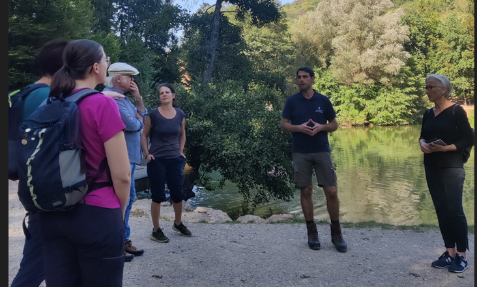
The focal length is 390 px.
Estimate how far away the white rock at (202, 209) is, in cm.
812.5
